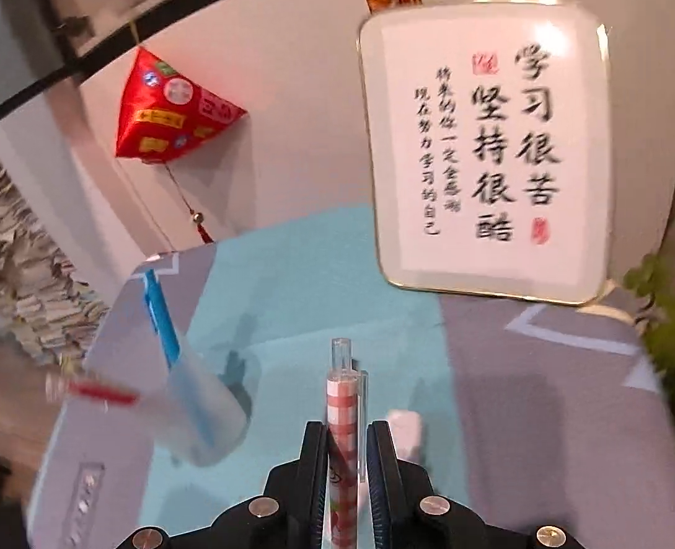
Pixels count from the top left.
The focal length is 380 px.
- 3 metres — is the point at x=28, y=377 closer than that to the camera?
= Yes
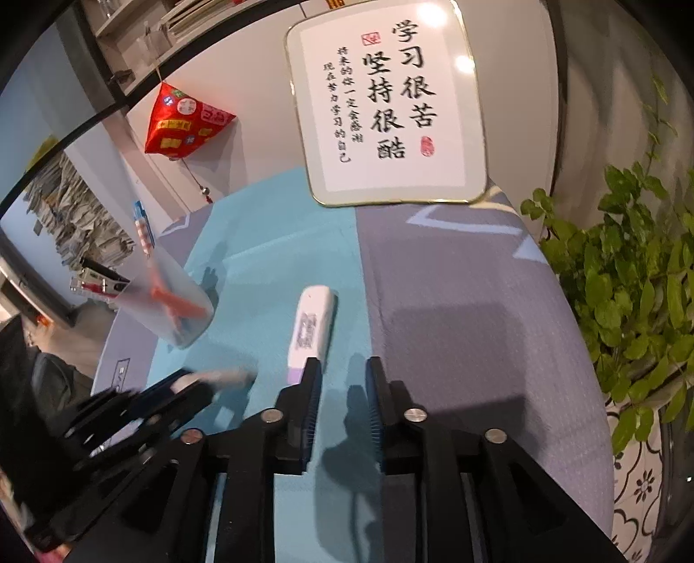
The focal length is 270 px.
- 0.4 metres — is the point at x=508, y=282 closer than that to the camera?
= Yes
